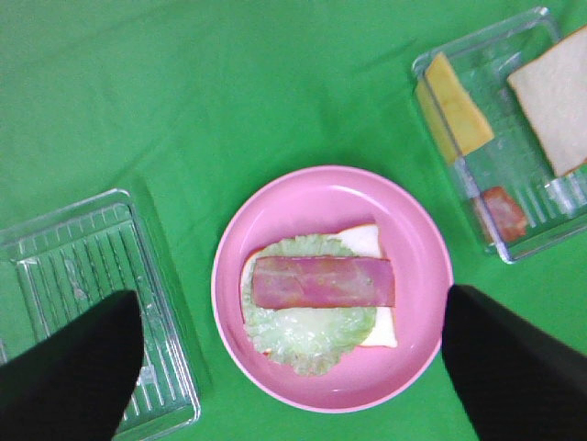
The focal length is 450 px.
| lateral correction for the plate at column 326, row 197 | right |
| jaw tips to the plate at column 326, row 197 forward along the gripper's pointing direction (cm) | 29.6 |
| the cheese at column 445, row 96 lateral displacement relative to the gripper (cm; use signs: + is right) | 13.4 |
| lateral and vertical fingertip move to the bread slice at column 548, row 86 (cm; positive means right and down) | 23.7, -2.2 |
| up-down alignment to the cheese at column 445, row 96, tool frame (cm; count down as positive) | -1.8 |
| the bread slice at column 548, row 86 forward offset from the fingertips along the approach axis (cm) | 31.8 |
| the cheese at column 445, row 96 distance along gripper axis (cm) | 28.9 |
